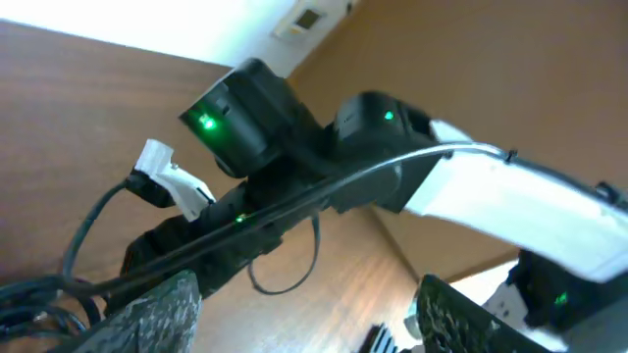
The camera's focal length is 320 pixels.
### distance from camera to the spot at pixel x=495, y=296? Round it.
It's roughly 14 inches from the lens.

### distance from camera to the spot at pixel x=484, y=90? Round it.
It's roughly 33 inches from the lens.

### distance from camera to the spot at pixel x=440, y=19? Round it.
It's roughly 34 inches from the lens.

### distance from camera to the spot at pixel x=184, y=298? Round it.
It's roughly 3 inches from the lens.

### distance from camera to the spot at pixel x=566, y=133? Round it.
It's roughly 30 inches from the lens.

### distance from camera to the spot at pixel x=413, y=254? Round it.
It's roughly 40 inches from the lens.

